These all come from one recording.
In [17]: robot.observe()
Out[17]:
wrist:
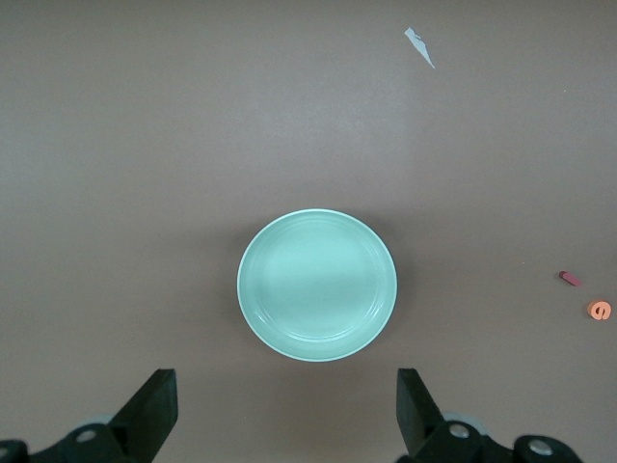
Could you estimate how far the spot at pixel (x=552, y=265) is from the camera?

47.9 cm.

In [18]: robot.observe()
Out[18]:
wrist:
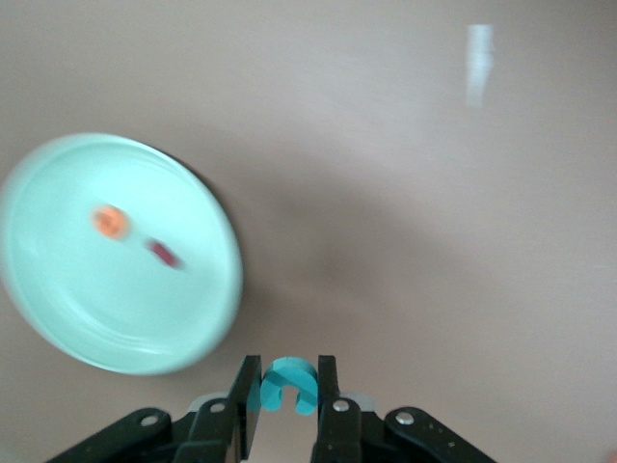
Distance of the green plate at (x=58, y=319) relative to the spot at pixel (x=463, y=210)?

35.3 cm.

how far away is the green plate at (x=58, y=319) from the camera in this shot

32.4 cm.

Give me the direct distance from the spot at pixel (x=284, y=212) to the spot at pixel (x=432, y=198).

11.6 cm.

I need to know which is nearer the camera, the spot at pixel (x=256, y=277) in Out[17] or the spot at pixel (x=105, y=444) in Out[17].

The spot at pixel (x=105, y=444) in Out[17].

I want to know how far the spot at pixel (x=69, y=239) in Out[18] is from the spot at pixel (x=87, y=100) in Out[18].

11.7 cm.

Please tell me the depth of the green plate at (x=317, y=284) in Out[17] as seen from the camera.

48.3 cm.

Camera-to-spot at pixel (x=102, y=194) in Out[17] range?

47.1 cm.

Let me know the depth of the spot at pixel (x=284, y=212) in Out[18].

30.2 cm.

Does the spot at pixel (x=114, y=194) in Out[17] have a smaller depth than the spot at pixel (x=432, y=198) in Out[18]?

No.

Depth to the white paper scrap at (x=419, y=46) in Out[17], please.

43.6 cm.

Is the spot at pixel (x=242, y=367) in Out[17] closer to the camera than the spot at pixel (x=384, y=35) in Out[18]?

No.

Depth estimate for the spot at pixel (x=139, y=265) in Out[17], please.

48.7 cm.

